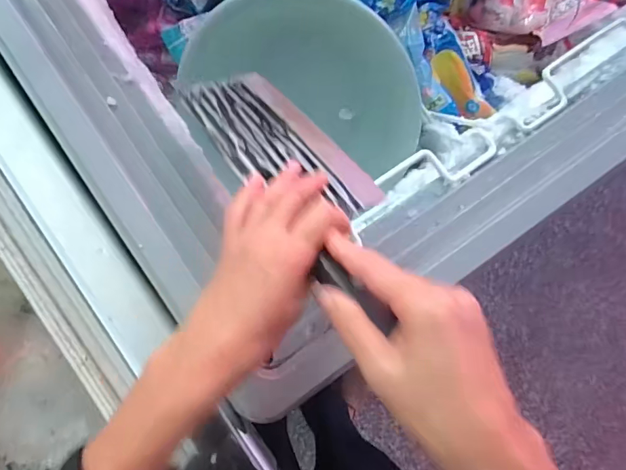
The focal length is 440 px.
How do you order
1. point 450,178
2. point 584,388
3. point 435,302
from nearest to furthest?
point 435,302, point 450,178, point 584,388

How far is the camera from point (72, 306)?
377 millimetres

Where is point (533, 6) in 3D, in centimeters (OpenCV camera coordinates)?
(28.4, -29.8, 58.6)

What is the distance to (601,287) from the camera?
1.400 metres

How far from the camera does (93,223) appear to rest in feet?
1.195

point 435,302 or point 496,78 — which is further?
point 496,78

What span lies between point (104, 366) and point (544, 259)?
4.406 ft

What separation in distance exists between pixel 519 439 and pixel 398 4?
0.506 meters

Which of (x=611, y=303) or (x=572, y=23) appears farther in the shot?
(x=611, y=303)

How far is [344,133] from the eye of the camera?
61.9cm

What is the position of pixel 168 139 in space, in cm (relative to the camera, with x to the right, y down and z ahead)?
(-14.0, -9.2, 41.0)

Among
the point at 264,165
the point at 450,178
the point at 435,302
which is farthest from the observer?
the point at 450,178

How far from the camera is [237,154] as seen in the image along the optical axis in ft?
1.128

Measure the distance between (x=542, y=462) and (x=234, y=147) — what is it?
0.281 metres

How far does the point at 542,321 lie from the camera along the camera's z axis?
52.82 inches

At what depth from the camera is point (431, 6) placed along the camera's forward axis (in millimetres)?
558

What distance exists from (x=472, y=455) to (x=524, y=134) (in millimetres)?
346

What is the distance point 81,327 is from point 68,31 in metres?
0.269

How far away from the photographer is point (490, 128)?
0.494 meters

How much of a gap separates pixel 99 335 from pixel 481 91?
0.537 metres

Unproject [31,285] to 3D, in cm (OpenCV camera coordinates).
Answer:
(-25.2, 4.5, 37.5)

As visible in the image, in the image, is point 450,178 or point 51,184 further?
point 450,178

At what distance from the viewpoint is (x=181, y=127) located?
42.8 cm
